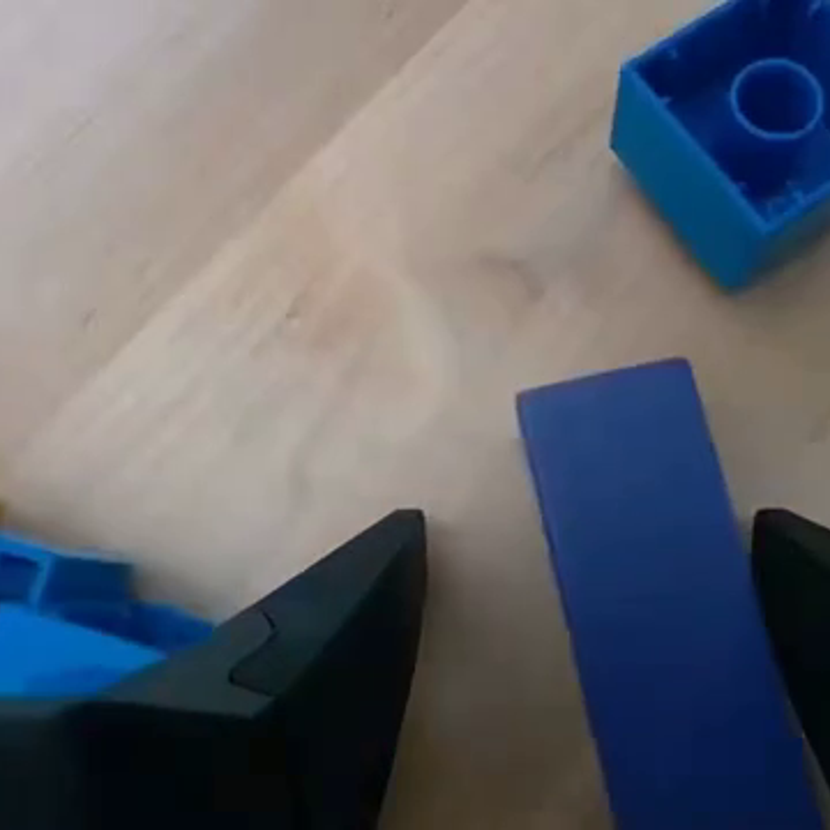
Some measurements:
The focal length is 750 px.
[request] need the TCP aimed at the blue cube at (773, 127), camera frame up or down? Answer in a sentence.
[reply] As shown by the wrist cam, the gripper reaches the blue cube at (773, 127) in aim by moving up.
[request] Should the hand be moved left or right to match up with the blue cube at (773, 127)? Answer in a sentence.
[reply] Horizontally, the blue cube at (773, 127) is offset from the gripper to the right.
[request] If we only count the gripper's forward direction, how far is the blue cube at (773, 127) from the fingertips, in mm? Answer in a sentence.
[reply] Moving straight along its axis, the tool tip reaches the level of the blue cube at (773, 127) after 19 mm.
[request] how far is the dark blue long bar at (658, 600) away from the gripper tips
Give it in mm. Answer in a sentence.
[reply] The distance from the fingertips to the dark blue long bar at (658, 600) is 18 mm.
